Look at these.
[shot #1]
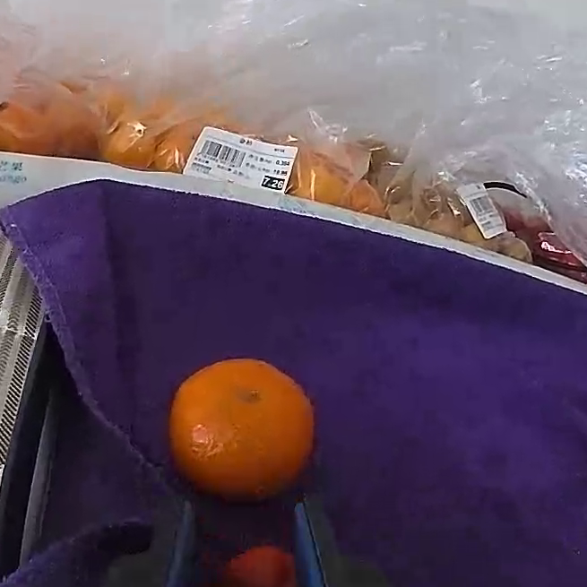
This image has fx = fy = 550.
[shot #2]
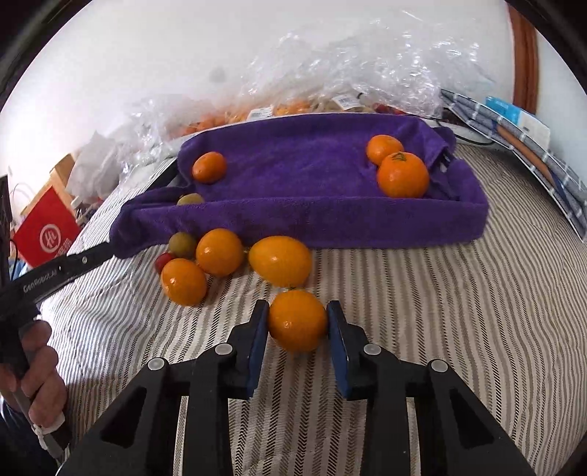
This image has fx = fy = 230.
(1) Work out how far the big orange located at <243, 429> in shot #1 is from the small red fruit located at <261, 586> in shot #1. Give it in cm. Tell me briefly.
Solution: Somewhere around 4.2 centimeters.
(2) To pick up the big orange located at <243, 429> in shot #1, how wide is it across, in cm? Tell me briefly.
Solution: 4.0 centimeters wide.
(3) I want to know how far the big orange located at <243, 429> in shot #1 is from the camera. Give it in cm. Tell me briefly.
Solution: 14.4 centimeters.
